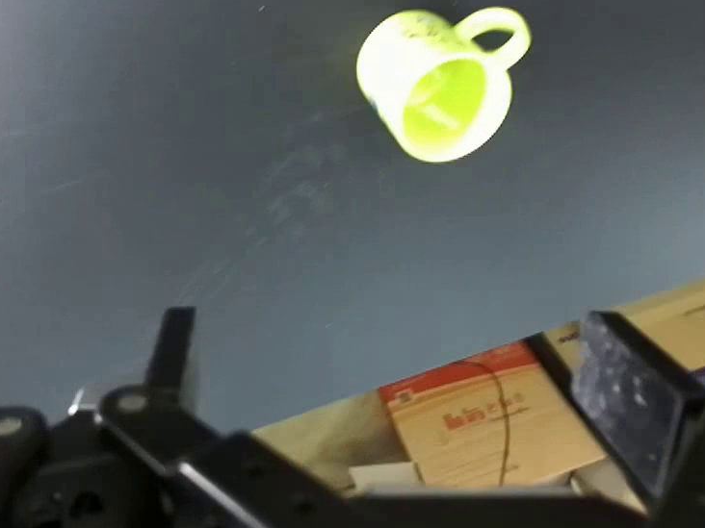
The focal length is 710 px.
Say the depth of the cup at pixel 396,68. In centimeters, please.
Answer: Looks like 52.6 centimeters.
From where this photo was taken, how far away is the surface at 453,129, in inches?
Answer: The camera is 22.5 inches from the surface at 453,129.
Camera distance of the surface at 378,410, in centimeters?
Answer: 204.9 centimeters, roughly.
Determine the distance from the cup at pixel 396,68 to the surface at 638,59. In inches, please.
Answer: They're about 10.5 inches apart.
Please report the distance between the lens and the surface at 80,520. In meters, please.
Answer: Maybe 0.109 meters.
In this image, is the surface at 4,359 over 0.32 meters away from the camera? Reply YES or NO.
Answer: YES
